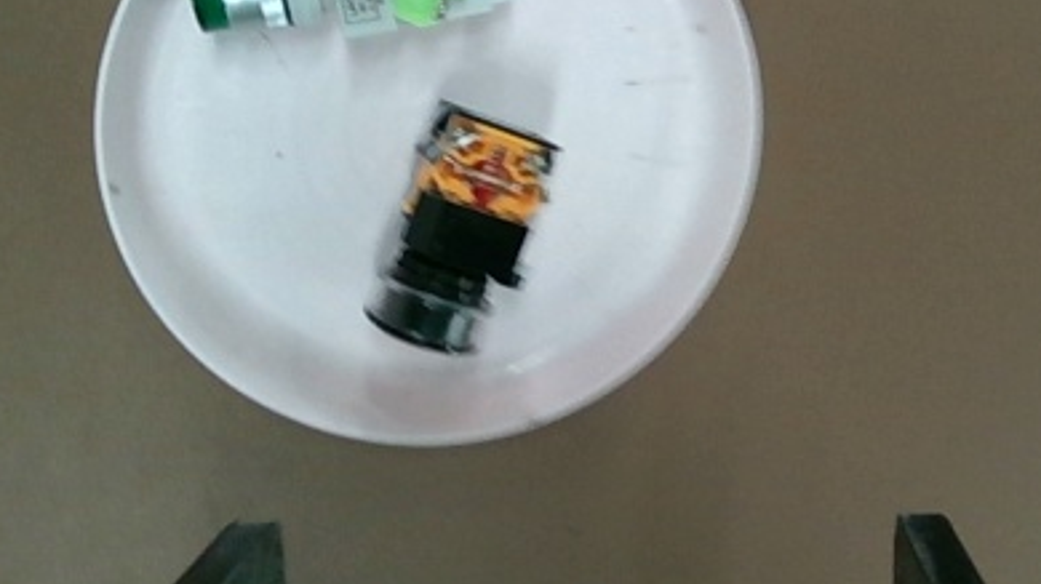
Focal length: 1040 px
Question: Shooting from very close at one fixed distance, which of the plate @ [641, 129] or the orange switch would need fewer photos stitched together to cover all of it?
Options: the plate | the orange switch
Answer: the orange switch

Question: Is it false that the orange switch is smaller than the plate @ [641, 129] in real life?
Options: yes | no
Answer: no

